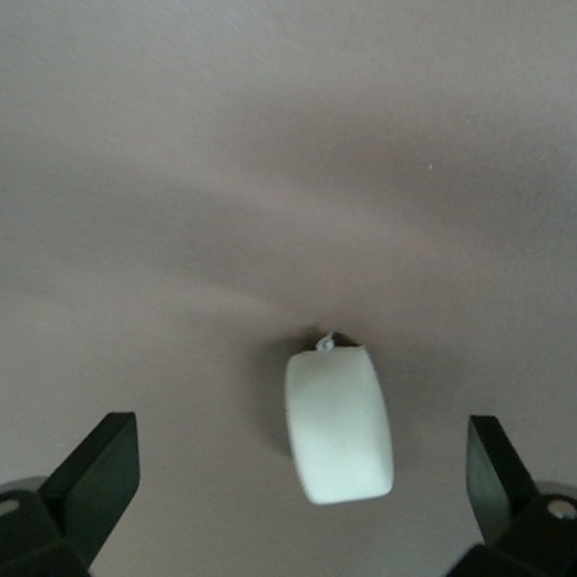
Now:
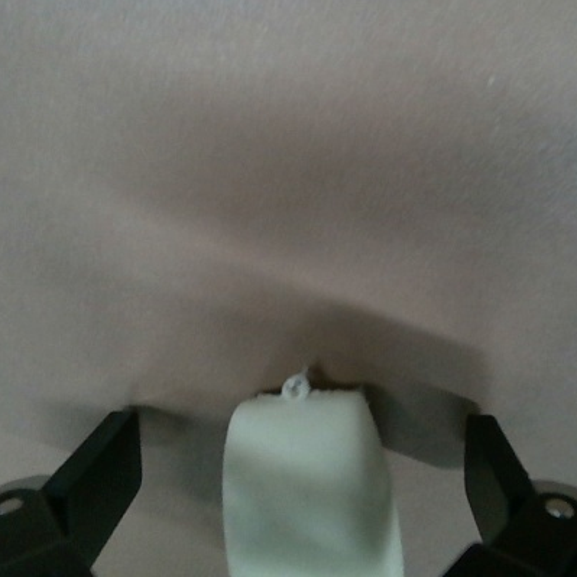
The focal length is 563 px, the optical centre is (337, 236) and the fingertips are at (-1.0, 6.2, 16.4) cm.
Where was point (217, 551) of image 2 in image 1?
[281, 455]
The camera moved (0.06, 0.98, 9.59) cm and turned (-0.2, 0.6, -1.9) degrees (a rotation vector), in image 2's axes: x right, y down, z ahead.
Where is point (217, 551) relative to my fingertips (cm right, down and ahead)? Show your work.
Match in image 1: (281, 455)
Lens distortion: small
Without the rotation = (281, 455) rotated by (0.2, -0.6, 1.9) degrees = (268, 451)
Parallax in y = 451 − 551 = -100 px
Pixels from centre = 451 − 236 = 215 px
Depth = (focal length × move down − pixels from centre × move ahead) ÷ parallax = (563 × 0.98 − 215 × 9.59) ÷ (-100) = (551.74 − 2061.85) ÷ (-100) = -1510.11 ÷ (-100) = 15.1 cm
Right of the camera ≈ -3.2 cm
Down from the camera ≈ 8.6 cm
From the fingertips = (right, down, depth) − fingertips = (-3.2, 8.6, 15.1) − (-1.0, 6.2, 16.4) = (-2.2, 2.4, -1.3) cm
If I closed now, would that point be between the fingertips? no
